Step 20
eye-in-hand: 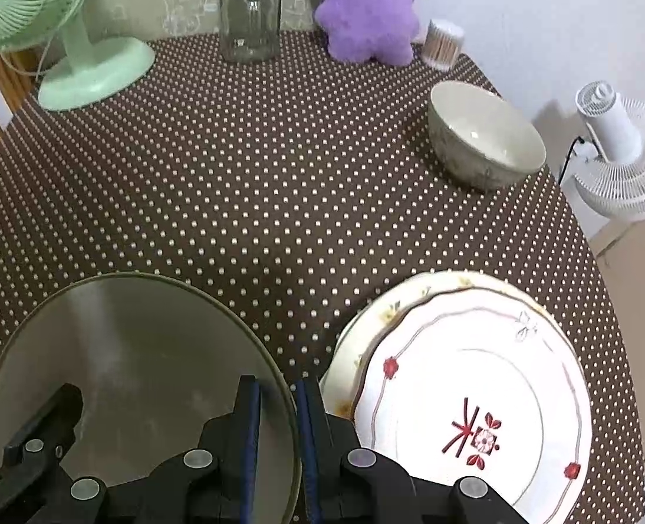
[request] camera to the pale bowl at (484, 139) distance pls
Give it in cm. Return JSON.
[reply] {"answer_cm": 34.6}
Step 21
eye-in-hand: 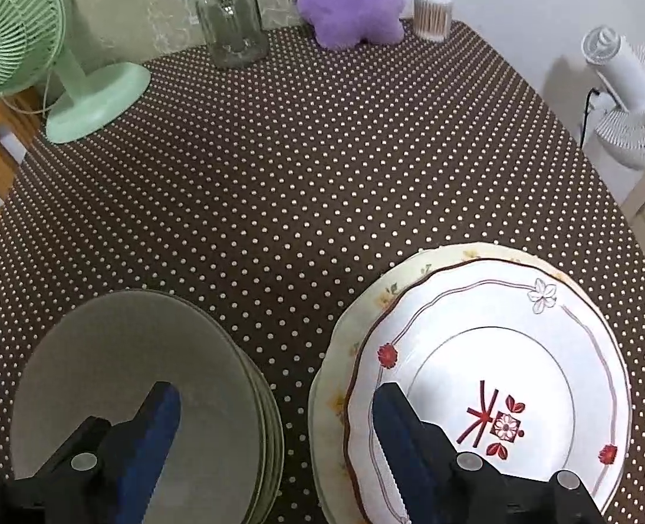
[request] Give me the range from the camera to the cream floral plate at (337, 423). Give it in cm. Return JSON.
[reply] {"answer_cm": 16.7}
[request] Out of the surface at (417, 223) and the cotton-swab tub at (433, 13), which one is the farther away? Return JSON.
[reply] {"answer": "cotton-swab tub at (433, 13)"}
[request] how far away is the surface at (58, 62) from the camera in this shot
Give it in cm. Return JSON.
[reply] {"answer_cm": 32.5}
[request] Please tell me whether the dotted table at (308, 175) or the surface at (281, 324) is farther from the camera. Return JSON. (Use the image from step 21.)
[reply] {"answer": "dotted table at (308, 175)"}
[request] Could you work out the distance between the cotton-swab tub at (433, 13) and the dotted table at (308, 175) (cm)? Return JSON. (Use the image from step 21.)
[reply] {"answer_cm": 33.3}
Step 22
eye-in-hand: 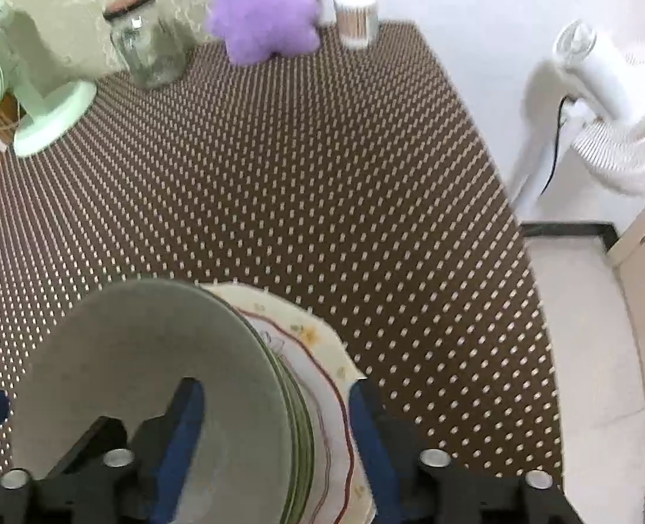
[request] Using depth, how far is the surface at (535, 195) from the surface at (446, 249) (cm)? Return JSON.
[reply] {"answer_cm": 49.8}
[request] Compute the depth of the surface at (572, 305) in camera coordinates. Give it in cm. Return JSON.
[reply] {"answer_cm": 97.0}
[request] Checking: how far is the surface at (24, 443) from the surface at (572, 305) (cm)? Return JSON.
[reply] {"answer_cm": 127.9}
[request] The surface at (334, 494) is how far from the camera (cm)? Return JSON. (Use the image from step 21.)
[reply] {"answer_cm": 14.9}
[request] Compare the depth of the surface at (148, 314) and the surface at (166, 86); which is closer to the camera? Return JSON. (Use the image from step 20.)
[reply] {"answer": "surface at (148, 314)"}
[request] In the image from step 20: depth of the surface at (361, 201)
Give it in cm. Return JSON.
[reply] {"answer_cm": 31.3}
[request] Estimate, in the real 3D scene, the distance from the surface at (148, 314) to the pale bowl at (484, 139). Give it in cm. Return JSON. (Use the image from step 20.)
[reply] {"answer_cm": 35.8}
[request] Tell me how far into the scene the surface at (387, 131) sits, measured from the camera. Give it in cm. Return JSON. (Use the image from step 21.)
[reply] {"answer_cm": 33.4}
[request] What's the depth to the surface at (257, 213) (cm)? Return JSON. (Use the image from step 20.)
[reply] {"answer_cm": 28.9}
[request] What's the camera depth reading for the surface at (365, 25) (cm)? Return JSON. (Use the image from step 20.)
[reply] {"answer_cm": 38.9}
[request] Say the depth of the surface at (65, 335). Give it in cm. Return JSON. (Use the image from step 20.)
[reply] {"answer_cm": 12.1}
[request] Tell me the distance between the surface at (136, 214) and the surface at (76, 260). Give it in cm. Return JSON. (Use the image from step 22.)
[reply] {"answer_cm": 7.8}
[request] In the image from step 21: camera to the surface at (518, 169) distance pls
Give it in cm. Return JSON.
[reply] {"answer_cm": 30.7}
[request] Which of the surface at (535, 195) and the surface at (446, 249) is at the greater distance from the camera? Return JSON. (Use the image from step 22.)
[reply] {"answer": "surface at (535, 195)"}
